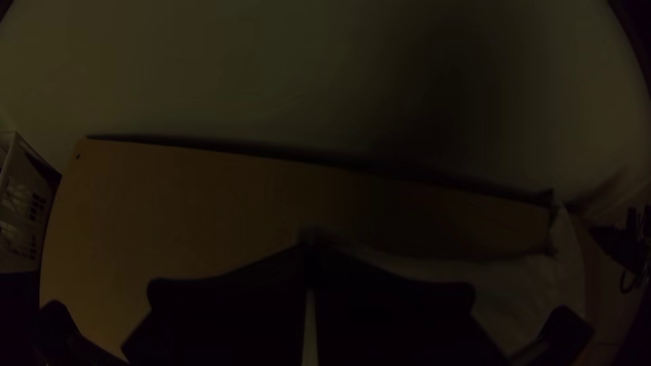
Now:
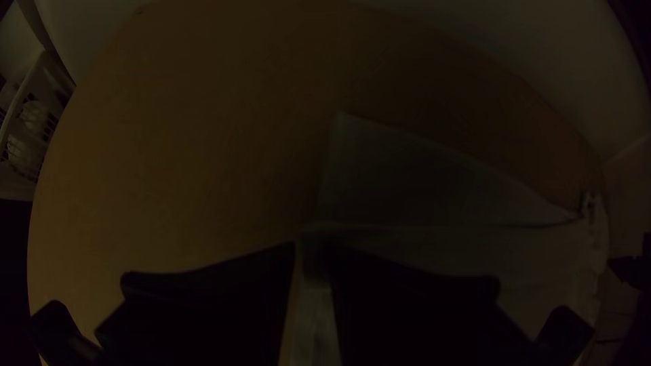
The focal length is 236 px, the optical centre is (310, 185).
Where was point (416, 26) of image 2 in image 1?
[385, 185]
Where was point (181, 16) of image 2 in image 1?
[109, 187]
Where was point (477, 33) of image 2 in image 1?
[472, 164]
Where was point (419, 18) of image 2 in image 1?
[394, 160]
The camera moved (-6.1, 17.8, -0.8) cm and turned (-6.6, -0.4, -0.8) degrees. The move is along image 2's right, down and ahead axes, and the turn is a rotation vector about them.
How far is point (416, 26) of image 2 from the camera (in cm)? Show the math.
Same point in image 1: (385, 185)
Lens distortion: too large to triangulate
Depth by eye ≈ 22.4 cm
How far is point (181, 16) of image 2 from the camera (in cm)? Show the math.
Same point in image 1: (109, 187)
Lens distortion: too large to triangulate
Depth by eye ≈ 19.0 cm
